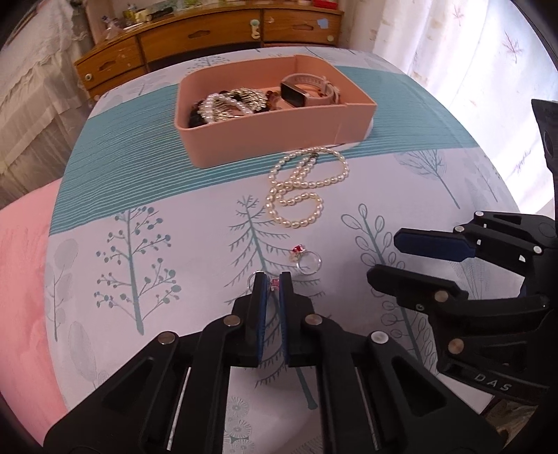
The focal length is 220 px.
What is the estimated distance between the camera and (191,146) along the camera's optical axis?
0.156 meters

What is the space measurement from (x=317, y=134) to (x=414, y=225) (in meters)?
0.119

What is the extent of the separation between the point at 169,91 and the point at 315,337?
34.7 centimetres

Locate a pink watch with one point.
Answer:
[307, 89]

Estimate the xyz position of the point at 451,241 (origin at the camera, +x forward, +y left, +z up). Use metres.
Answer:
(0.099, -0.111, -0.013)

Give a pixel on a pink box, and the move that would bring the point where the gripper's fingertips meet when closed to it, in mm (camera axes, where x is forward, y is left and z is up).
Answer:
(279,139), offset (44, -5, 103)

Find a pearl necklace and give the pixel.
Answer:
[303,184]

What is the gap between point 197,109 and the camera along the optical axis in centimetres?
19.9

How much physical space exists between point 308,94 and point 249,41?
75.3cm

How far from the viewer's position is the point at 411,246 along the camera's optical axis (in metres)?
0.127

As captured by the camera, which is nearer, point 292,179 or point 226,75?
point 292,179

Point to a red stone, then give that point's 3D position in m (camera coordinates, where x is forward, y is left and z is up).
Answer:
(307, 260), at (0.145, -0.023, -0.028)

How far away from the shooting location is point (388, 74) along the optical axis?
32.1 cm

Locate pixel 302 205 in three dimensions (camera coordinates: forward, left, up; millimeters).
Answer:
(165, -22, 11)

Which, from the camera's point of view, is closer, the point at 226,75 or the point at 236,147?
the point at 236,147

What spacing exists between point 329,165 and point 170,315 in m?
0.177

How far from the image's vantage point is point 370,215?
0.534ft

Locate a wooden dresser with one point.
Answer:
(209,38)

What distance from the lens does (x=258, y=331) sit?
0.252ft

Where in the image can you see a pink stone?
(274, 284)

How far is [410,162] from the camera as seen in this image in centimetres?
19.6

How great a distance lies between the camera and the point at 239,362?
67 millimetres

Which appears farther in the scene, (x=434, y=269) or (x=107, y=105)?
(x=107, y=105)
